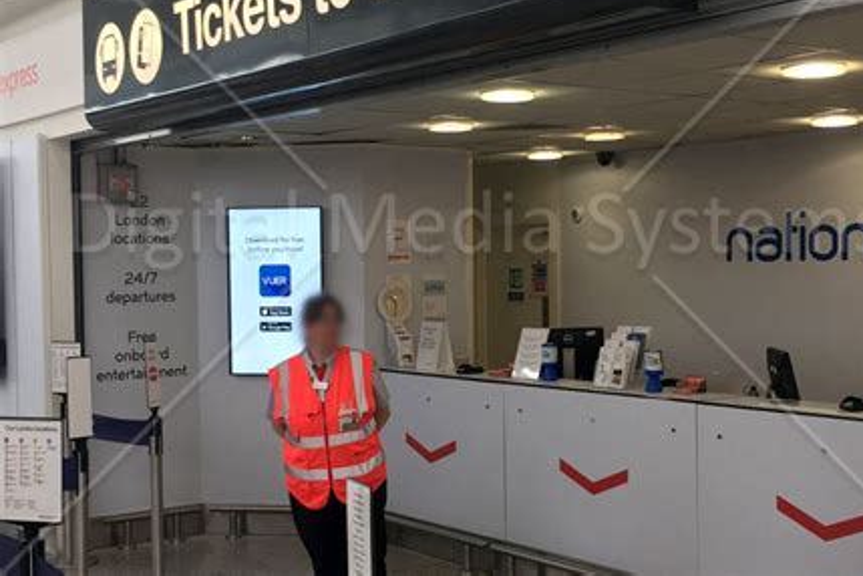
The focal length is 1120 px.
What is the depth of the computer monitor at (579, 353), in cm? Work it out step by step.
Endpoints: (547, 342), (604, 342)
True span ≈ 30.1 cm
Span in pixels = 604 − 547 = 57 px
Distance from the camera = focal length × true span ÷ span in pixels = 1120 × 30.1 ÷ 57 = 591.4 cm
